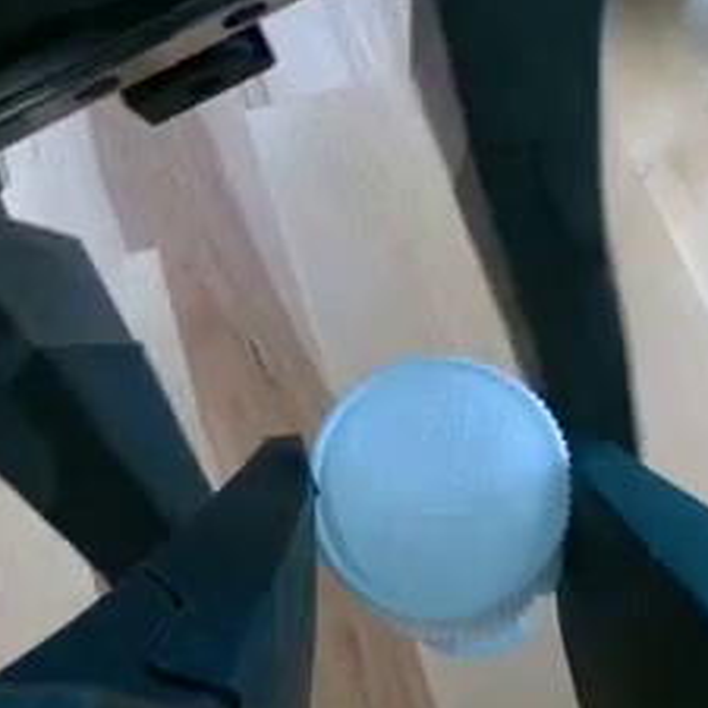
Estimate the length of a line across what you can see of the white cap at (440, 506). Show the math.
Physical size ≈ 2.9 cm
Opposite edges: (440, 360), (440, 649)
Size in the image = 649 - 360 = 289 px
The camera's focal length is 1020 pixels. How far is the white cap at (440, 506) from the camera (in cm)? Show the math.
Depth = focal length * physical size / size in the image = 1020 * 2.9 / 289 = 10.2 cm
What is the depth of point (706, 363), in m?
0.352
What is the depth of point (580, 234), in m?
0.131
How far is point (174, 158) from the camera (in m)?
0.378
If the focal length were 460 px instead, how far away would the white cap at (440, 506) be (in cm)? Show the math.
Depth = focal length * physical size / size in the image = 460 * 2.9 / 289 = 4.6 cm
